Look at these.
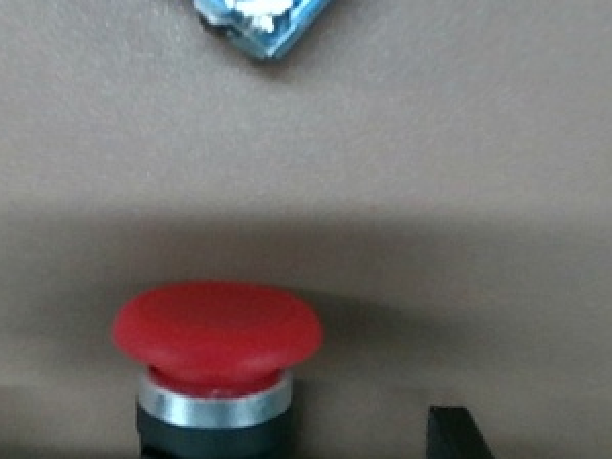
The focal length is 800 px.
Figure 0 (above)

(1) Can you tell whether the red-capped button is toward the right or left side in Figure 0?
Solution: Left
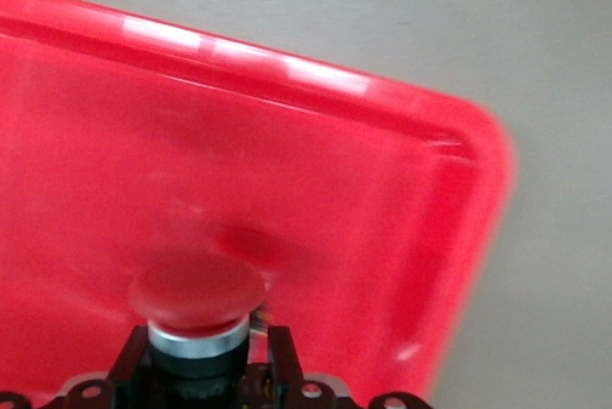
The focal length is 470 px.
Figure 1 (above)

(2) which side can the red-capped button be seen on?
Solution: Left
